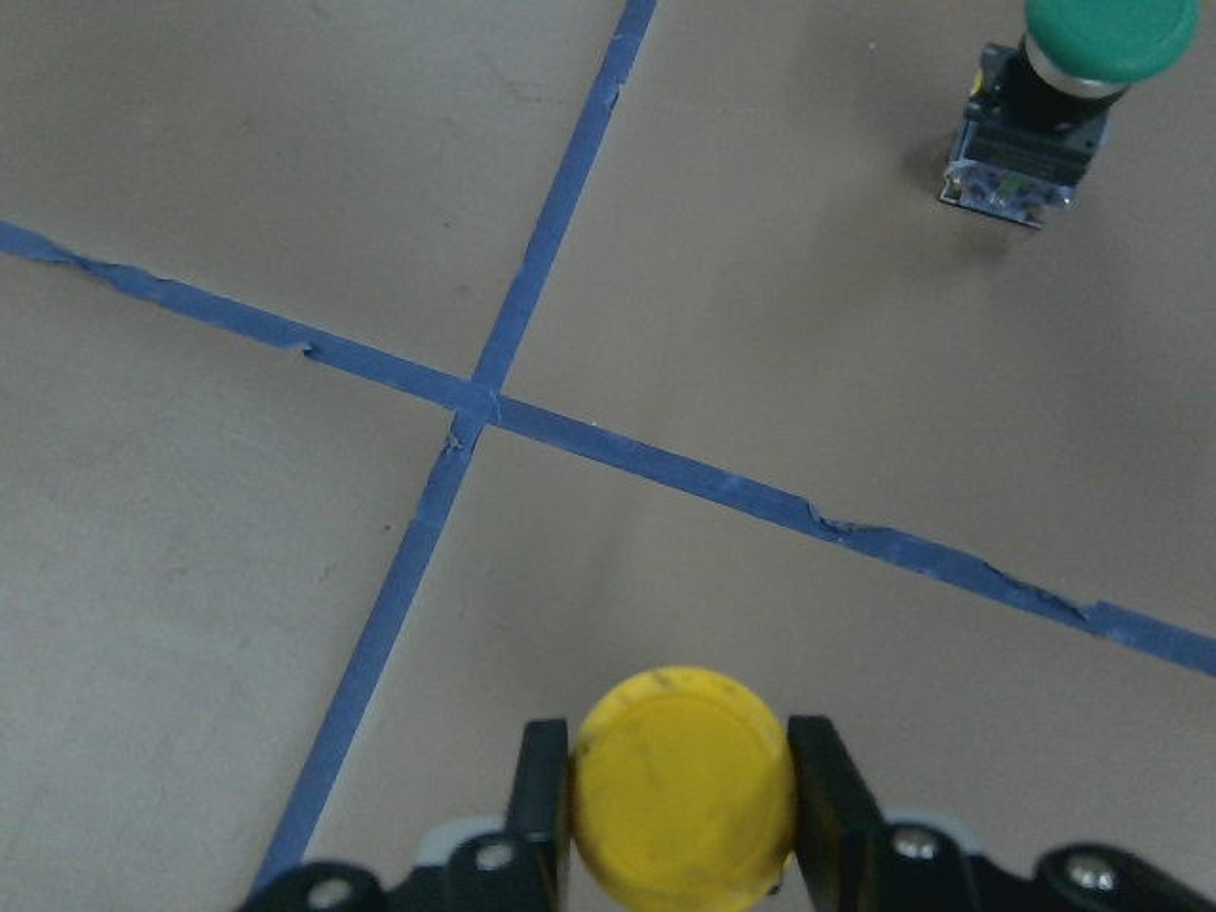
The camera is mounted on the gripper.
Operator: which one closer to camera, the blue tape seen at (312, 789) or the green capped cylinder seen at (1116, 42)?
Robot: the green capped cylinder
